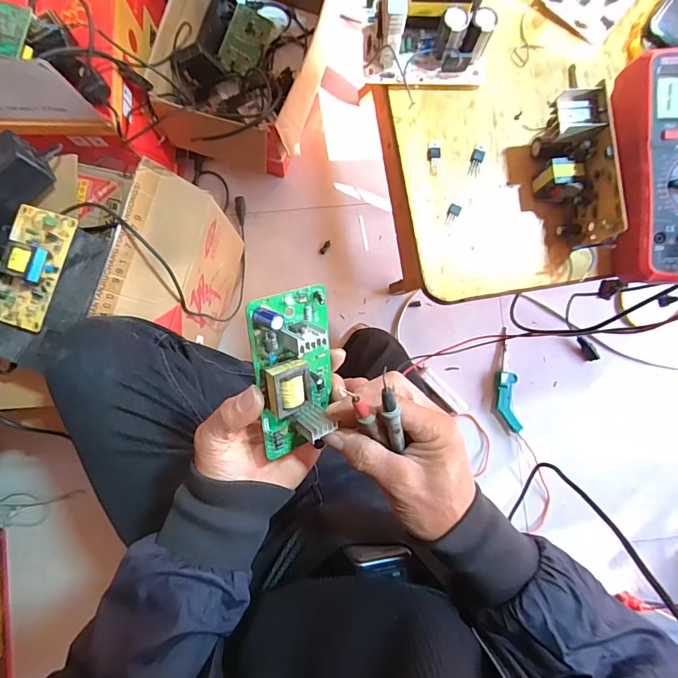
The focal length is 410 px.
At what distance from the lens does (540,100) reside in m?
0.371

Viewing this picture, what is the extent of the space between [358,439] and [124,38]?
77.1cm

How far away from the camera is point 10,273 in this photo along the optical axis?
512 mm

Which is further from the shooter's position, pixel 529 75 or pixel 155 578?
pixel 529 75

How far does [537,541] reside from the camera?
325mm

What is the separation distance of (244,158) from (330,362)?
737 millimetres

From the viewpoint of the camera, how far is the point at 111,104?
64.5cm

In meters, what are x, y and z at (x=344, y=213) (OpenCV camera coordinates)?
(0.012, -0.278, 0.920)

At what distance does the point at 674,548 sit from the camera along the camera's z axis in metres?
0.873

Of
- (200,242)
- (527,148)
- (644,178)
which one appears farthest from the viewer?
(200,242)

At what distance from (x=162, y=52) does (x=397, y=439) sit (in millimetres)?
801

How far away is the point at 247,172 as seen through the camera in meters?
0.929

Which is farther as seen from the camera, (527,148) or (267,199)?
(267,199)

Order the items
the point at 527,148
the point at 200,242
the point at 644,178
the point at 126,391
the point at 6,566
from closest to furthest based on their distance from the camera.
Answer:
the point at 644,178, the point at 527,148, the point at 126,391, the point at 200,242, the point at 6,566

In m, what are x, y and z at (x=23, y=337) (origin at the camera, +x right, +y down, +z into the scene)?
(-0.410, -0.002, 0.538)

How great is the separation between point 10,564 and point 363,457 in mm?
977

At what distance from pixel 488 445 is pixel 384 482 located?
67.5cm

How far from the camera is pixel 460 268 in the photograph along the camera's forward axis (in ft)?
1.199

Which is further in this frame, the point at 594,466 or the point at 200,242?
the point at 594,466

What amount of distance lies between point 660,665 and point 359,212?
82.7 centimetres

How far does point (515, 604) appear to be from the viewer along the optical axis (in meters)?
0.290

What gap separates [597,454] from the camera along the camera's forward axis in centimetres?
91.2

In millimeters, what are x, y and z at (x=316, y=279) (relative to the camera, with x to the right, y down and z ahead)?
(-50, -131, 914)
